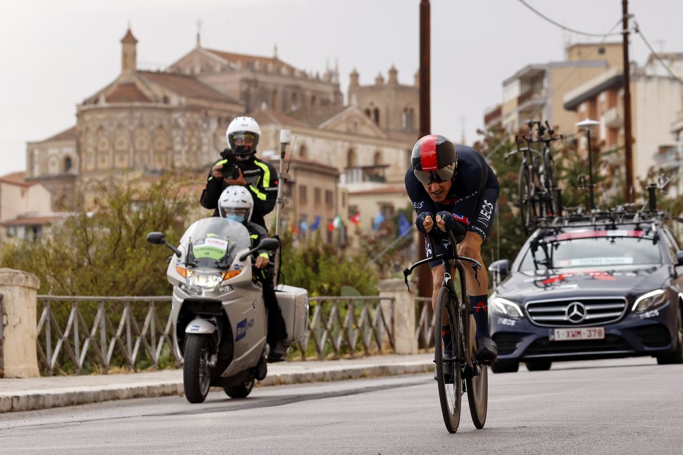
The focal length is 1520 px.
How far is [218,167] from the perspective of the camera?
44.5 ft

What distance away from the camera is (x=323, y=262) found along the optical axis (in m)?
32.8

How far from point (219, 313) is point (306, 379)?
5.07 meters

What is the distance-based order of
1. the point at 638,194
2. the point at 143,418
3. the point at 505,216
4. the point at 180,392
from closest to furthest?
the point at 143,418 → the point at 180,392 → the point at 505,216 → the point at 638,194

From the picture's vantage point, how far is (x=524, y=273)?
680 inches

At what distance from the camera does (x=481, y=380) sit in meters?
9.06

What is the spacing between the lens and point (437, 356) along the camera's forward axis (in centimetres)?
855

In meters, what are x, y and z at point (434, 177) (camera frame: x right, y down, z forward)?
(0.56, -0.30, 9.06)

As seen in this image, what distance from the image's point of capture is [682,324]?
16.9 meters

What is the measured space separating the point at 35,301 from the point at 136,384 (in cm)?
233

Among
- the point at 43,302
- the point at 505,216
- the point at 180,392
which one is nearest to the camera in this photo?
the point at 180,392

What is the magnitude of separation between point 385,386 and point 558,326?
6.43 feet

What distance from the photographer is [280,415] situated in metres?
10.8

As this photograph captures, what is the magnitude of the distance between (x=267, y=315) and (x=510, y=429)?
534cm

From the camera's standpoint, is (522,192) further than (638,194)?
No

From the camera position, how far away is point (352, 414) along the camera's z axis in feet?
34.5

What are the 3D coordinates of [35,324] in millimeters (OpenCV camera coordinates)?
(-3339, 1056, 16578)

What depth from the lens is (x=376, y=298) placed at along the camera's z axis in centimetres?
2453

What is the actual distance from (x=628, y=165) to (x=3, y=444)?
33.7 metres

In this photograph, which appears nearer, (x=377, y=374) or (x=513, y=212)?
(x=377, y=374)

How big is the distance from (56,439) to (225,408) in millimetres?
3112

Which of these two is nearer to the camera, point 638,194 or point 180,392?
point 180,392

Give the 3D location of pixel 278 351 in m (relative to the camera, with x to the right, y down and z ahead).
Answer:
(-0.57, 1.12, 13.74)
